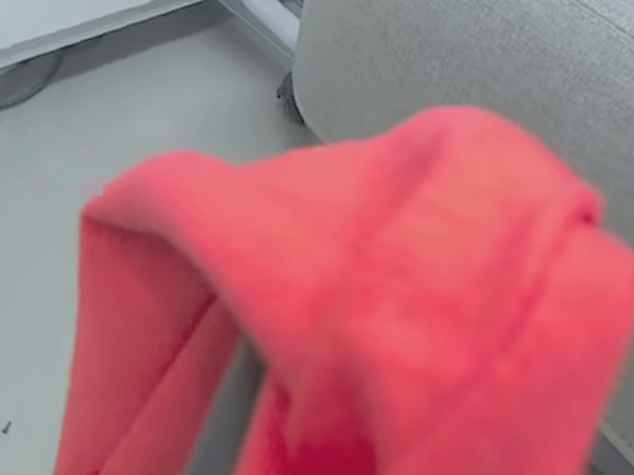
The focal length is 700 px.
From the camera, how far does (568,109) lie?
0.363 metres

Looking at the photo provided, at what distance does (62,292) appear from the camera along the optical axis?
0.603 metres

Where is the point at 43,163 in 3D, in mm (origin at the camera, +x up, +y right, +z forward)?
(72, -258, 682)

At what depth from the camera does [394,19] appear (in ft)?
1.454

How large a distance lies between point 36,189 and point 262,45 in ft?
1.014

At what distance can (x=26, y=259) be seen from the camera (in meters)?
0.619

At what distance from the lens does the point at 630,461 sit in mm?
445

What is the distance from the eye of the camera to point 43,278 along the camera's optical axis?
61.1 cm

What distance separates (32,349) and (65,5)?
1.045 ft

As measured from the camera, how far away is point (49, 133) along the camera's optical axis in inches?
27.76

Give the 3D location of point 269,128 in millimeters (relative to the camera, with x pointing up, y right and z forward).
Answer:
(117, -49, 742)

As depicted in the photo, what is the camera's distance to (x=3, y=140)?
0.694m

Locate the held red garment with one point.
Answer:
[392,362]
